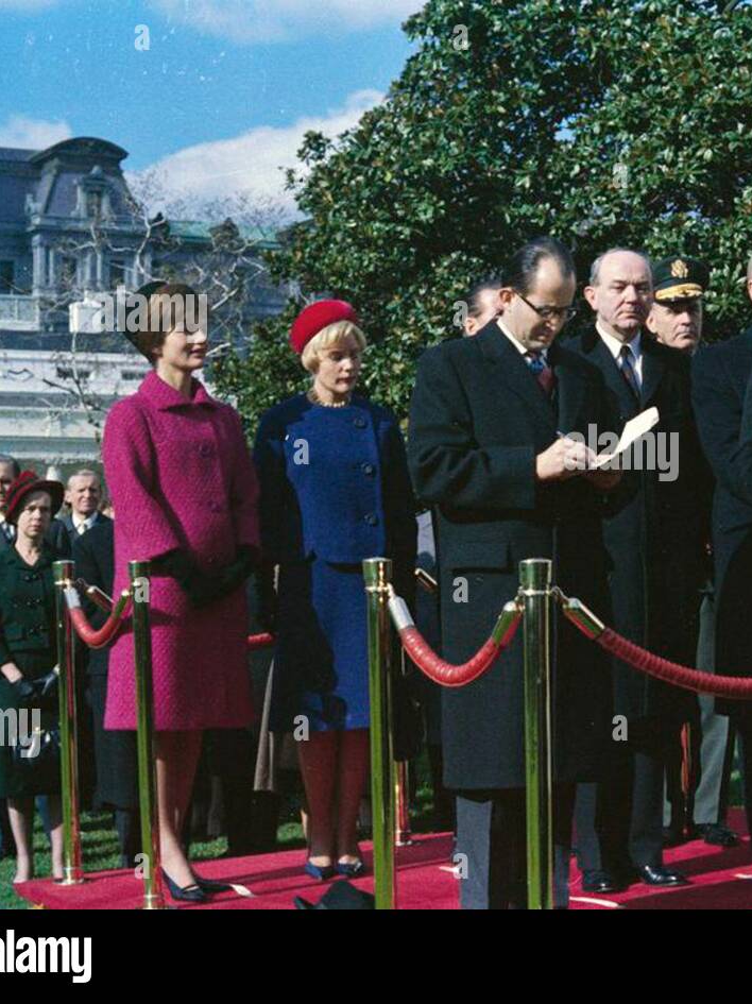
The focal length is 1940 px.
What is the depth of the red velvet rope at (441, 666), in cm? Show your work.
Endpoints: (396, 632), (521, 622)
Real size ≈ 36.9 cm
Apparent size = √((521 − 396)² + (632 − 622)²) = 125 px
Depth = focal length × real size / apparent size = 1940 × 36.9 / 125 = 572.7 cm
